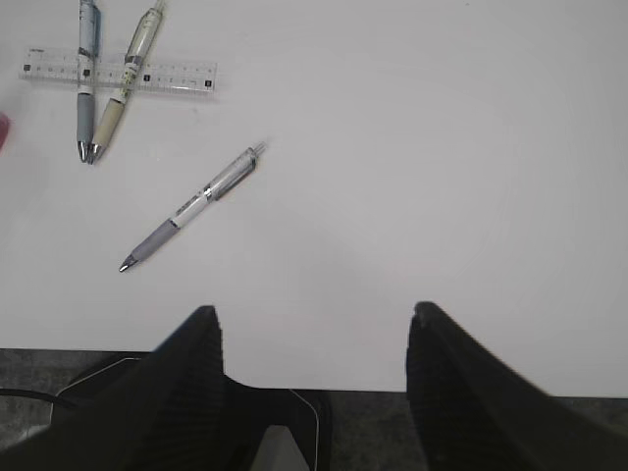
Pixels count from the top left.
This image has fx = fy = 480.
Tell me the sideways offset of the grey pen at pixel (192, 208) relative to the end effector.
For the grey pen at pixel (192, 208): 0.088 m left.

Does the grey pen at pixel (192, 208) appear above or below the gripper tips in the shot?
In the shot, the grey pen at pixel (192, 208) is above the gripper tips.

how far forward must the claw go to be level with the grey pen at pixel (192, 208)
It's 0.247 m.

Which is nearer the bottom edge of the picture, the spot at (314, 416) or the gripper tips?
The spot at (314, 416) is nearer the bottom of the picture than the gripper tips.

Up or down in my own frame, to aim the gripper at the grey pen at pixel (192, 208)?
In the gripper's frame, the vertical direction toward the grey pen at pixel (192, 208) is down.

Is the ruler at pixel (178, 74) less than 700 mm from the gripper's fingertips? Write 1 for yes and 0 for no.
1

